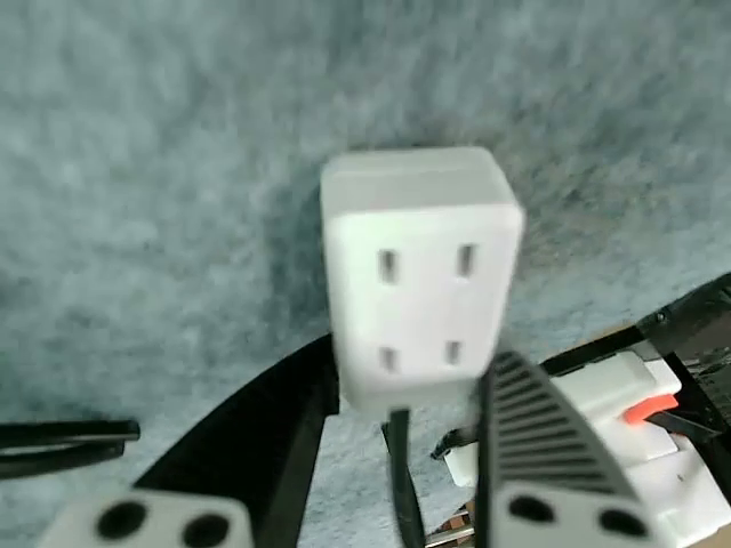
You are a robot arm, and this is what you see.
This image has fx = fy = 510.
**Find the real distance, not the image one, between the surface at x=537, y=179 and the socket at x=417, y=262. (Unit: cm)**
4.0 cm

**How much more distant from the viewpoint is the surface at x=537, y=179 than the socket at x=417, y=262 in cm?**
2.5 cm

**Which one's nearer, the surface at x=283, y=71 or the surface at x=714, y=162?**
the surface at x=283, y=71

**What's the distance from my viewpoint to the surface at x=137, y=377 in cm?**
11.4 cm

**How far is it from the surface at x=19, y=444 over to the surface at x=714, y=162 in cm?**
16.6 cm

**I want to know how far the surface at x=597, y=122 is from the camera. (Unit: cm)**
9.6 cm

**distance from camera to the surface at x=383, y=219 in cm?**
7.4 cm

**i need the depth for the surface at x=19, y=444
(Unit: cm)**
10.9 cm

